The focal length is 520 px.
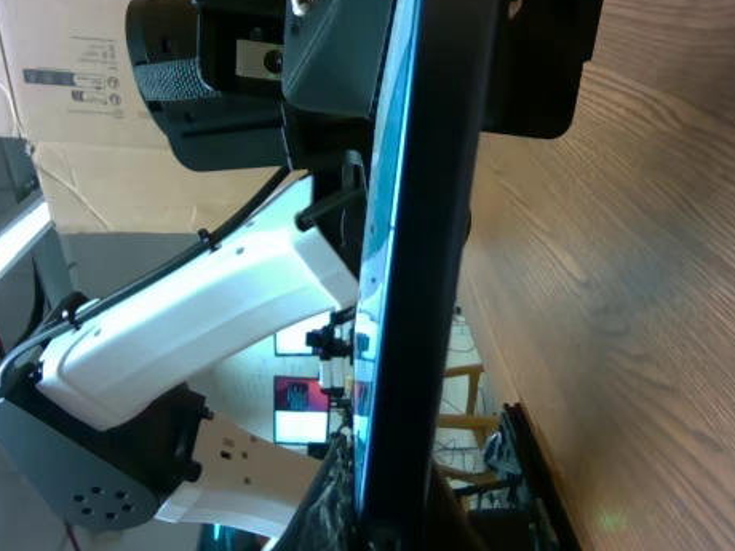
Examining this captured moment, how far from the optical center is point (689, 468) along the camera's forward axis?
11.91 inches

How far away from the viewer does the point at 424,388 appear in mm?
58

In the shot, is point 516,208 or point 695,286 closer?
point 695,286

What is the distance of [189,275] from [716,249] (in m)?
0.29

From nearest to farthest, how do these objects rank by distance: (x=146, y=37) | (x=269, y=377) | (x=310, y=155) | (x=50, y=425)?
(x=146, y=37) → (x=310, y=155) → (x=50, y=425) → (x=269, y=377)

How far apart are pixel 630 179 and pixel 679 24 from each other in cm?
10.4

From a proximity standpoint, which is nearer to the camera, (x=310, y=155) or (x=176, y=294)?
(x=310, y=155)

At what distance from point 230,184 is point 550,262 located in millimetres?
536

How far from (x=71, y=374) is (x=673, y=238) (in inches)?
14.48

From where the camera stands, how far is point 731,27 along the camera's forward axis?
0.912ft

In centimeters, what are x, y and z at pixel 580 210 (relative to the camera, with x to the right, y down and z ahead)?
(18.6, -5.7, 44.1)

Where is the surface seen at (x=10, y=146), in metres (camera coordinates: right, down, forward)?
(-2.346, -0.853, 3.520)

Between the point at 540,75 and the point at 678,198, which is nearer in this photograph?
the point at 540,75

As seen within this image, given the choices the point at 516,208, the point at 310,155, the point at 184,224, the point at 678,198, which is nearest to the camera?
the point at 310,155

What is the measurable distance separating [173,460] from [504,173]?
18.92 inches

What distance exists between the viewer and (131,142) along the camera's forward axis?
2.630 feet

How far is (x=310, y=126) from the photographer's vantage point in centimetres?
22.6

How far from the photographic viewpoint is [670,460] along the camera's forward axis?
0.32 m

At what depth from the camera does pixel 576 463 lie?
0.44m

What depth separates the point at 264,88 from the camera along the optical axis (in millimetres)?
146

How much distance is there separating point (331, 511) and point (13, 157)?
4276 millimetres

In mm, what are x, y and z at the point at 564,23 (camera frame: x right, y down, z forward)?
(50, -64, 128)

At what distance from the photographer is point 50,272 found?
385.3 cm
